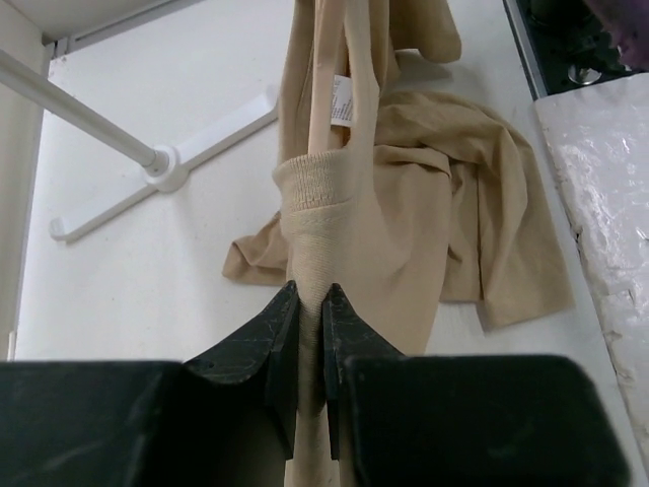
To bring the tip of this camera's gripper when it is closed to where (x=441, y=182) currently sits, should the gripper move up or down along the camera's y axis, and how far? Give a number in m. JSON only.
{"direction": "up", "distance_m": 0.082}

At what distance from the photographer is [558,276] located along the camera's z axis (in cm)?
36.1

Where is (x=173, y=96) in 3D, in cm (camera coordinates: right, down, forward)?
(-22.1, -21.9, 56.8)

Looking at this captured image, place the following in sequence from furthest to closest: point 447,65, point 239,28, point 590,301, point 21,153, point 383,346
point 21,153 > point 239,28 > point 447,65 > point 590,301 > point 383,346

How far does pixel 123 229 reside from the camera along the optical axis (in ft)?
1.749

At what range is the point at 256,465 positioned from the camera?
0.069m

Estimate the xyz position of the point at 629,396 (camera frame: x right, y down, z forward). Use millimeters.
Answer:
(252, 122, 327)

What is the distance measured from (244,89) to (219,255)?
9.02 inches

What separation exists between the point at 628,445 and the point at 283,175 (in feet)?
1.217

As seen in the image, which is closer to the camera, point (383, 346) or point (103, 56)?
point (383, 346)

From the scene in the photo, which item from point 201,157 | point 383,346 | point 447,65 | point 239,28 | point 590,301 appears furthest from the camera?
point 239,28

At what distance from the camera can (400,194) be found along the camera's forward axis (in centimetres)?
38.4

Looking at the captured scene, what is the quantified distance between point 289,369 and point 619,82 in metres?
0.457

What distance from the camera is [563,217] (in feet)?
1.236

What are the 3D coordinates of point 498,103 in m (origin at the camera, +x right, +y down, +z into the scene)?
(0.184, -0.156, 0.424)

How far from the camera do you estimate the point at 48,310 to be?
53.8cm

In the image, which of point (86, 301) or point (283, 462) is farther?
point (86, 301)

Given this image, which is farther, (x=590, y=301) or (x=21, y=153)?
(x=21, y=153)

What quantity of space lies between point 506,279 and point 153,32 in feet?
2.052

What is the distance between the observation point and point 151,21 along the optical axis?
0.627 meters

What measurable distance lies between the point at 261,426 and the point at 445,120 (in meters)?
0.373

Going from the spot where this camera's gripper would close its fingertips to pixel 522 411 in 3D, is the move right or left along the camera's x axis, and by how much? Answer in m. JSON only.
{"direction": "right", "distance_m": 0.021}

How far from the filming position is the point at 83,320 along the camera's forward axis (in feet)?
1.690

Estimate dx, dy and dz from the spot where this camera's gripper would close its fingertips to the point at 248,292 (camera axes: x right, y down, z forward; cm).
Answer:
(-8.4, 3.4, 30.5)

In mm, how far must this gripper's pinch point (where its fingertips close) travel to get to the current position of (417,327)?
225

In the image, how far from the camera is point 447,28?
38.4 centimetres
